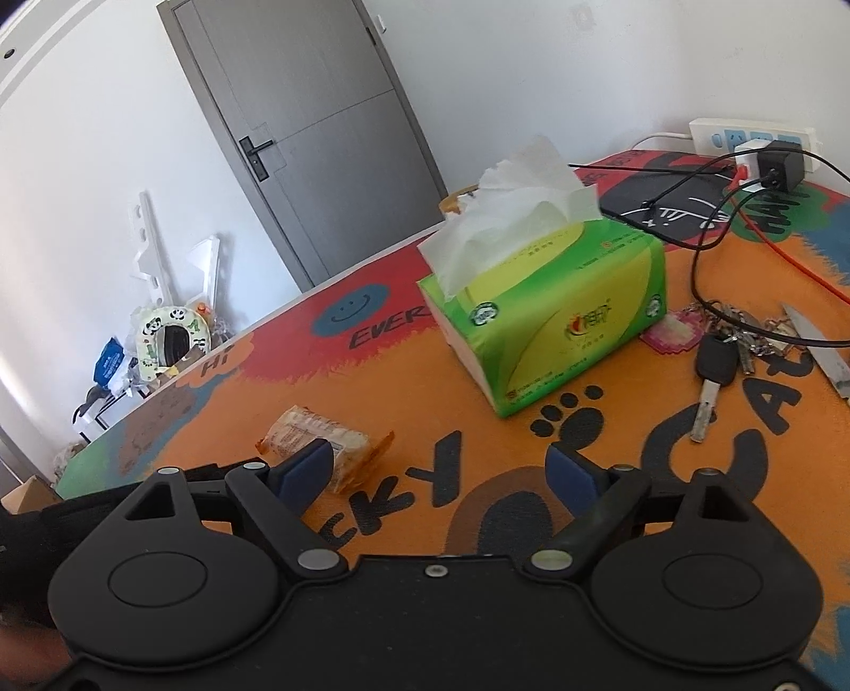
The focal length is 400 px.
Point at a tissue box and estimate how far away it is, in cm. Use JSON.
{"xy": [574, 296], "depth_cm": 19.2}
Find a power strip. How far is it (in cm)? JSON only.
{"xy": [715, 137], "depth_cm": 35.5}
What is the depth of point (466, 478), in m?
0.200
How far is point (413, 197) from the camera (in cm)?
182.2
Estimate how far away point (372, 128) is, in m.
1.605
